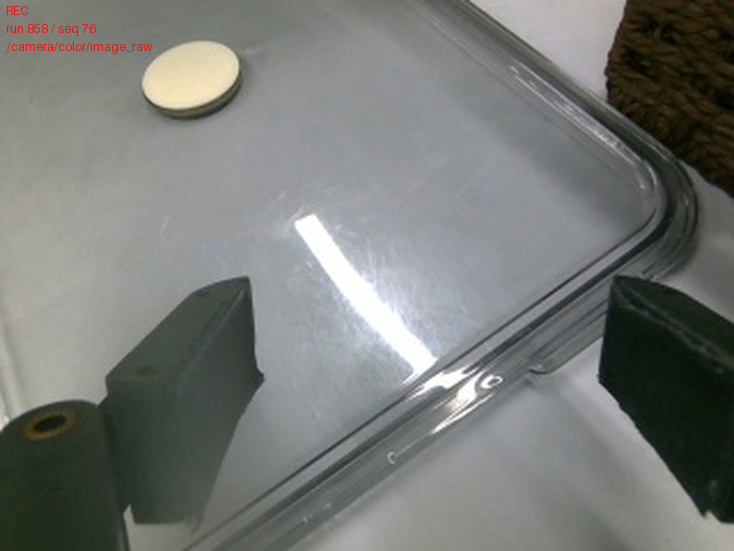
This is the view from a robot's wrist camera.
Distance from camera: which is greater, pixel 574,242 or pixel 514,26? Pixel 514,26
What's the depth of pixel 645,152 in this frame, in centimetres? 14.6 centimetres
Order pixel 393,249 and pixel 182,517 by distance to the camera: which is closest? Pixel 182,517
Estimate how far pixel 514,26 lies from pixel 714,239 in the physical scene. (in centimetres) 10.6 centimetres
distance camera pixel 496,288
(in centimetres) 13.2 centimetres
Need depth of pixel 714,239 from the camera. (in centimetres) 13.3 centimetres
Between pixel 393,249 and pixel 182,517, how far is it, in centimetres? 8.9 centimetres
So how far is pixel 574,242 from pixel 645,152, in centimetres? 3.9 centimetres
